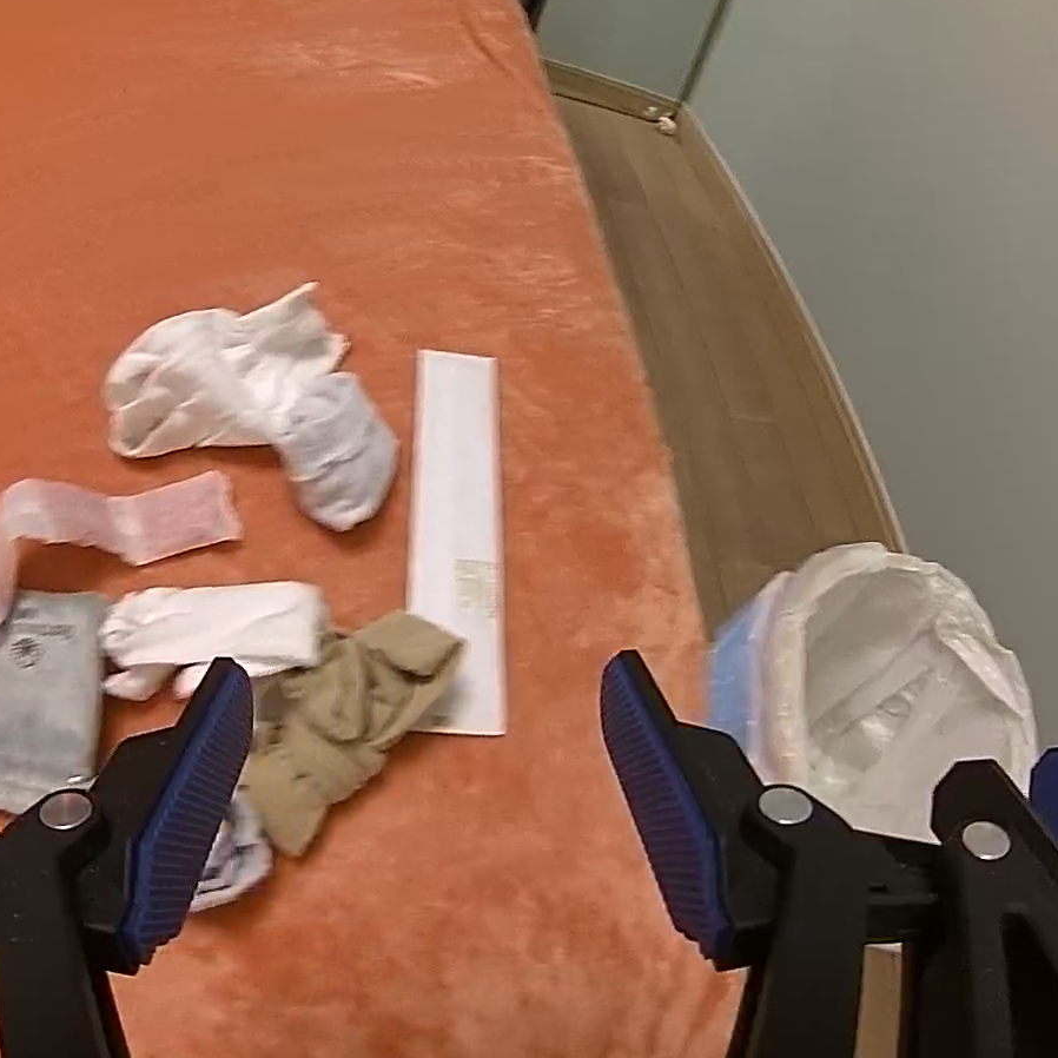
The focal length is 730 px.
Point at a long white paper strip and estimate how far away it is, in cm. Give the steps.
Pixel: (460, 535)
Endpoints: (408, 545), (502, 542)
Span in pixels = √((502 − 408)² + (545 − 542)²) = 94 px
Actual span ≈ 4.8 cm
Distance = focal length × actual span / span in pixels = 730 × 4.8 / 94 = 37.3 cm
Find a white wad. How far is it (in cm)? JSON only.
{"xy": [220, 625], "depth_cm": 26.6}
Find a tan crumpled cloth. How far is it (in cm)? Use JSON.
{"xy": [354, 712], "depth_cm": 25.7}
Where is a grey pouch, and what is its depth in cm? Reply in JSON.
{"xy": [25, 699], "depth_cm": 25.2}
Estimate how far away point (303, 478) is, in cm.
32.4
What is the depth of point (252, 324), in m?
0.363
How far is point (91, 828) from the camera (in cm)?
7.2
